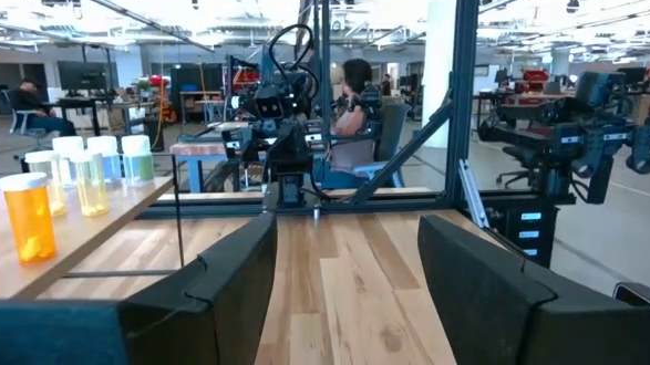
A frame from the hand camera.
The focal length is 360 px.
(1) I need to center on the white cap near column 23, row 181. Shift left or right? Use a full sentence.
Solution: To center on the white cap near column 23, row 181, the arm must translate left.
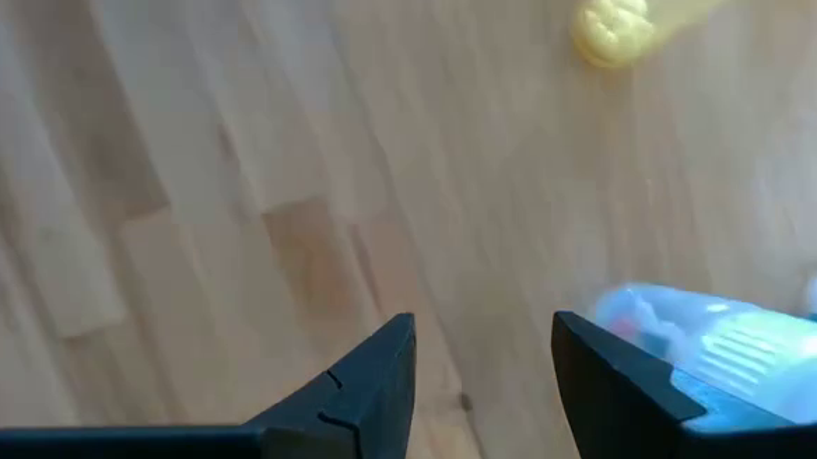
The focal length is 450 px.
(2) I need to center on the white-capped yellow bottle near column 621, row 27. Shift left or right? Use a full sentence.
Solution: To center on the white-capped yellow bottle near column 621, row 27, the arm must translate right.
